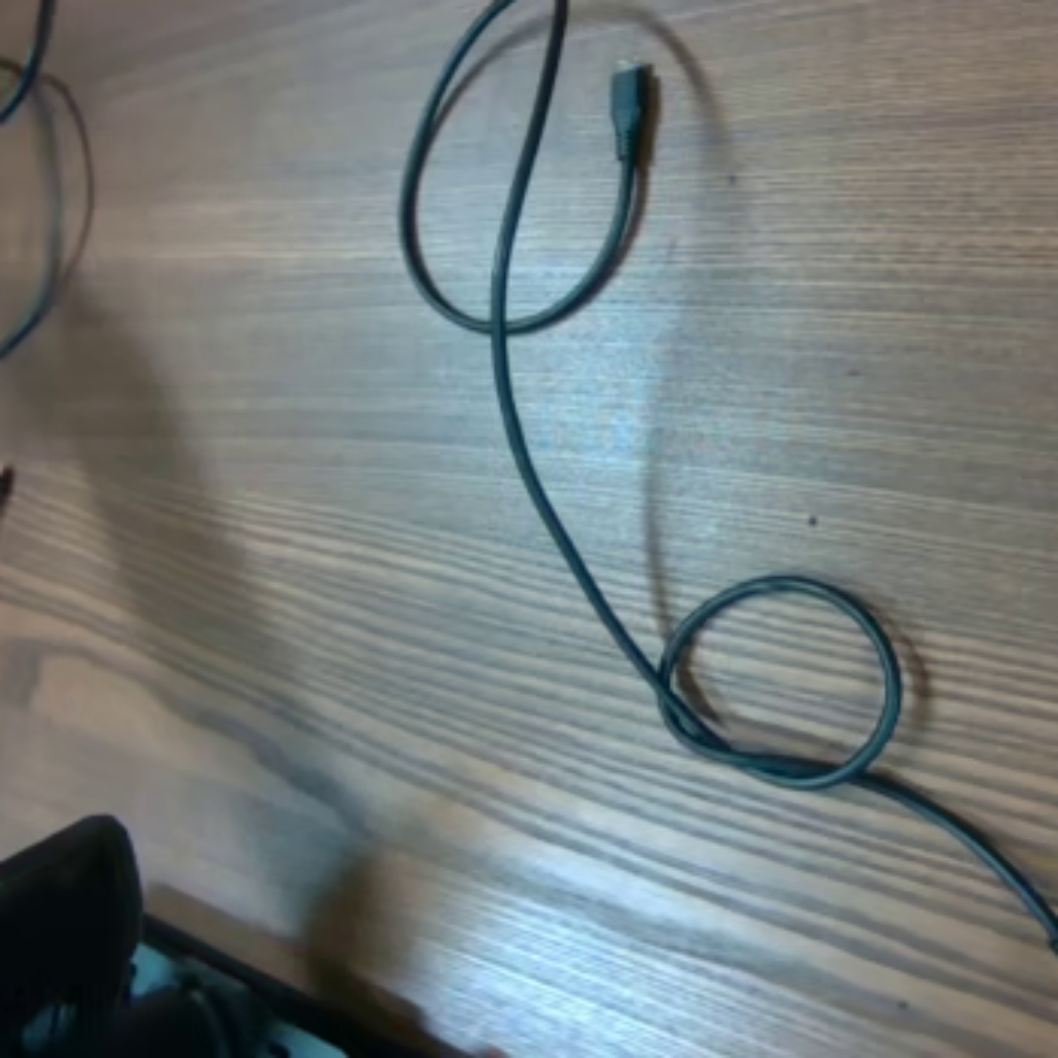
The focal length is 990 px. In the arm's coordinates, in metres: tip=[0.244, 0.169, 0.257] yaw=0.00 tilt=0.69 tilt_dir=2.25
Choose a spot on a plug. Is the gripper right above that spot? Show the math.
Plug: pixel (638, 74)
Spot straight below the gripper: (990, 682)
Offset right in the picture ≈ -0.131 m
Offset up in the picture ≈ 0.244 m
Picture right, in the arm's axes = (cos(yaw), sin(yaw)) = (cos(0.00), sin(0.00)) = (1.000, 0.000)
Picture up, in the arm's axes = (-sin(yaw), cos(yaw)) = (0.000, 1.000)
Move = offset right × picture right + offset up × picture up = -0.131 × (1.000, 0.000) + 0.244 × (0.000, 1.000) = (-0.131, 0.244) m
Goal = tip + move = (0.244, 0.169) + (-0.131, 0.244) = (0.113, 0.413) m
Length of the move = √((-0.131)² + 0.244²) = 0.277 m
Lined up (within 0.02 m)? 0.277 ≥ 0.02, so no
